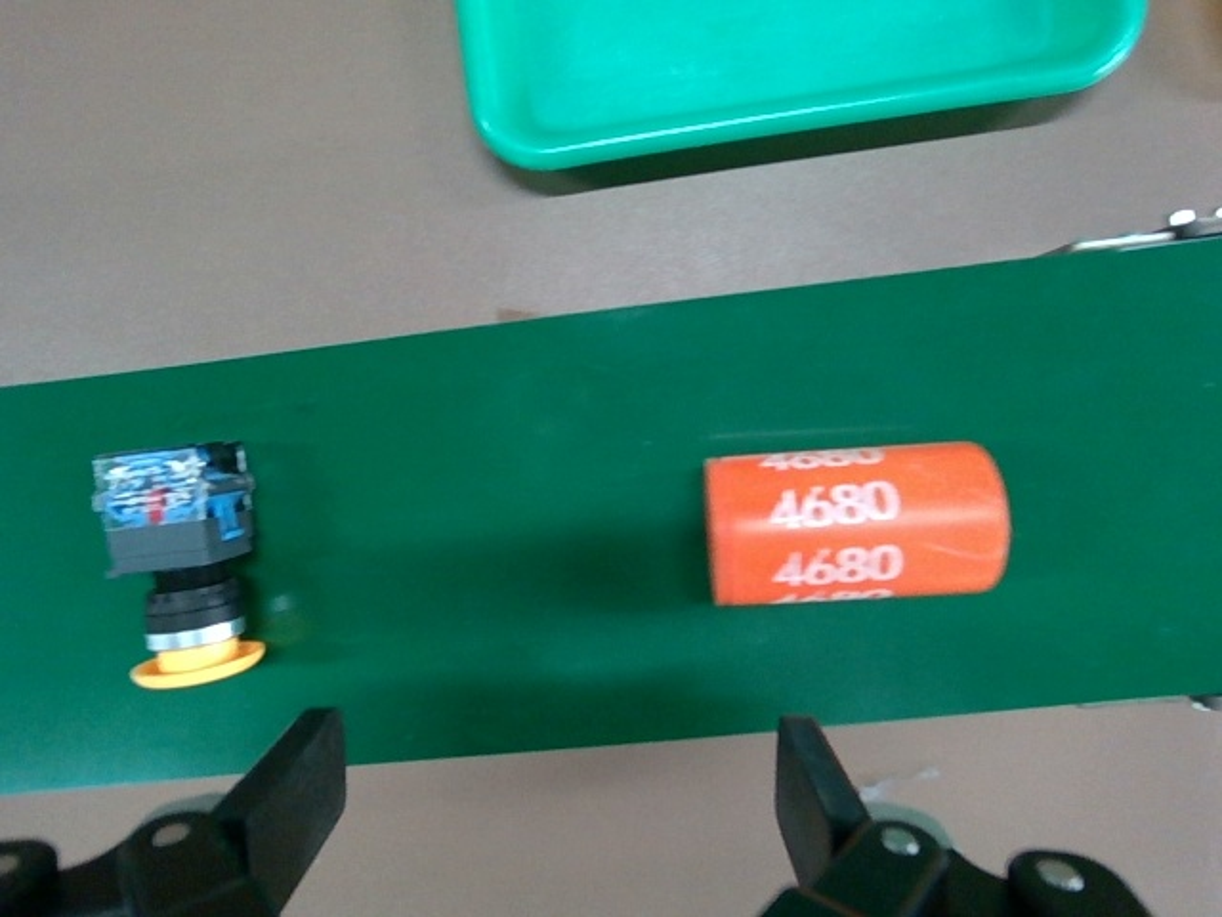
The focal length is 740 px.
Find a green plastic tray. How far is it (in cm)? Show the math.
Location: (575, 81)
Edges: (468, 85), (1089, 85)
Size in the image = 1089 - 468 = 621 px
True size ≈ 23.4 cm
Distance = focal length · true size / size in the image = 740 · 23.4 / 621 = 27.9 cm
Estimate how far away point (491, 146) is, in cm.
28.9
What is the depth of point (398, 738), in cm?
26.3
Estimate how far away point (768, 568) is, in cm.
21.2
